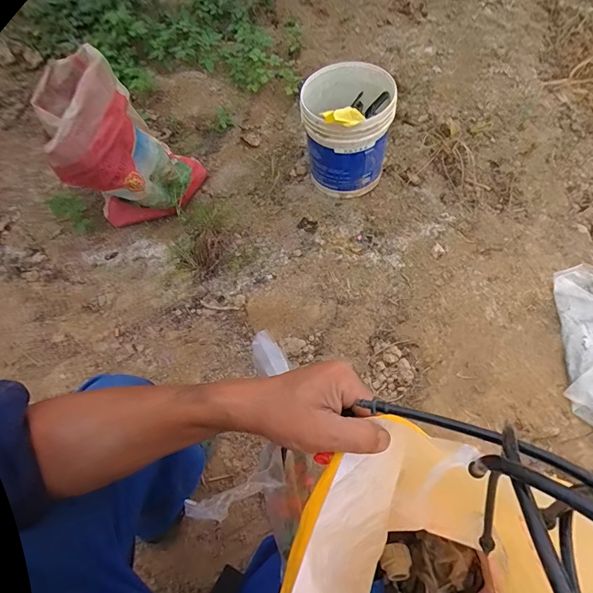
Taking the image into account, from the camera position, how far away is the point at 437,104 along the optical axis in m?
1.397

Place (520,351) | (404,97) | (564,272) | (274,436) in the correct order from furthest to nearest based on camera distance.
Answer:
1. (404,97)
2. (564,272)
3. (520,351)
4. (274,436)

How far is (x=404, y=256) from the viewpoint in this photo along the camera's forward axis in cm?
107.3

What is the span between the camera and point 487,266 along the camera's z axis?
3.383 ft

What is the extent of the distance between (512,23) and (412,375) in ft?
5.396

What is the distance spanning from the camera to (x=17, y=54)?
1.261 metres

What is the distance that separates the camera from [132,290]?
1.042m

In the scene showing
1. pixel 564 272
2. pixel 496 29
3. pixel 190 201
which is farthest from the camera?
pixel 496 29

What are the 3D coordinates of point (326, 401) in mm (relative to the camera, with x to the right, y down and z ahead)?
(23, 80, 292)

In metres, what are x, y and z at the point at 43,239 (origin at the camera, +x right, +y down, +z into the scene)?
(-0.715, -0.162, 1.078)

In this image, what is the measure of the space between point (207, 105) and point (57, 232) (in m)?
0.642

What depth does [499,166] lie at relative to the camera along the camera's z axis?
48.20 inches

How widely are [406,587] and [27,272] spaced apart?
116.4 cm

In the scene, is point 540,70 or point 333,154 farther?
point 540,70

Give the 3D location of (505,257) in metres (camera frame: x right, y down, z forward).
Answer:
(0.570, -0.107, 1.042)

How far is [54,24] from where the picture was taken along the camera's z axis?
1354mm

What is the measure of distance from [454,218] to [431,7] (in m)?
1.279

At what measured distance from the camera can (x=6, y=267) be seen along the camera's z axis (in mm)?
1064

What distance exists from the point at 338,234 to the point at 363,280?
17.1 cm

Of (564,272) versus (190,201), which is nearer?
(564,272)

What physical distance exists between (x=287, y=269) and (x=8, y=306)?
2.431 feet

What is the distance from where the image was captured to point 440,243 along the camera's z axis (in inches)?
42.57
